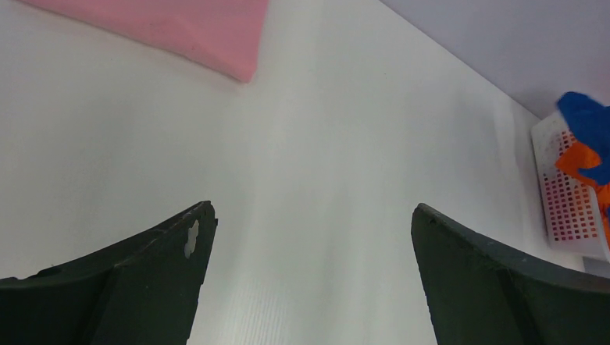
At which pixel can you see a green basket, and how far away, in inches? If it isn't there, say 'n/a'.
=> n/a
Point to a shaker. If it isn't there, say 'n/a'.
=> n/a
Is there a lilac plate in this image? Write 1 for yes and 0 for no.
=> 0
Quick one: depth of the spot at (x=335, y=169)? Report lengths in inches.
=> 17.5 inches.
